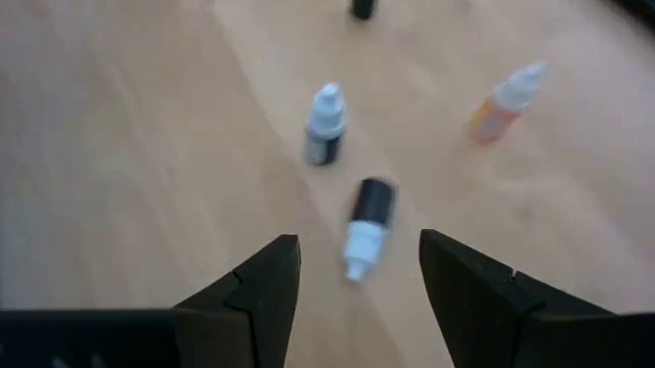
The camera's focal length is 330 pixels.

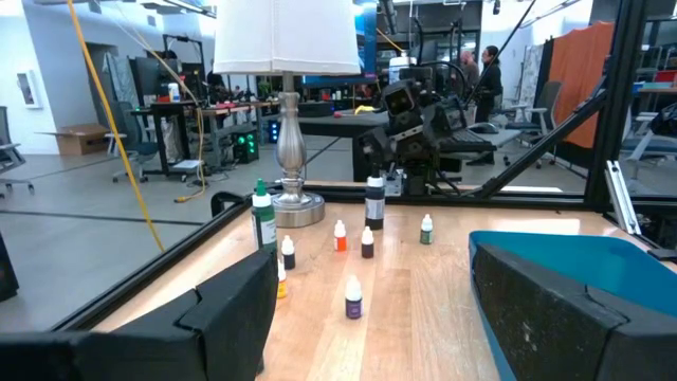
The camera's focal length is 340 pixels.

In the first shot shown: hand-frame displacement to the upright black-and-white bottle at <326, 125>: 1.2 cm to the left / 2.8 cm up / 5.8 cm forward
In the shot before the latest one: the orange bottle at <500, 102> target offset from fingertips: 7.9 cm to the right / 3.6 cm up / 8.3 cm forward
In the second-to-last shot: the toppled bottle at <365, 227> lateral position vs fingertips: 0.5 cm to the right
